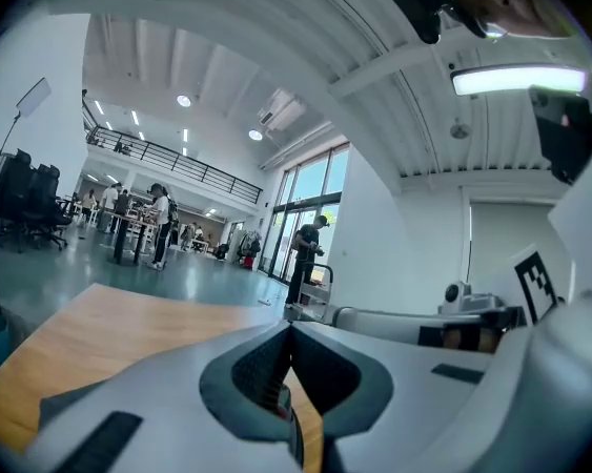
Input: Which sits further from the lens, the point at column 254, row 227 or the point at column 406, row 263?
Output: The point at column 254, row 227
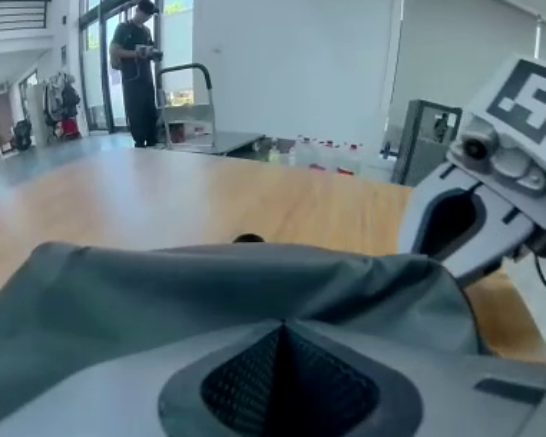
Input: Which sits further from the lens, the point at column 379, row 90 or the point at column 364, row 189?
Output: The point at column 379, row 90
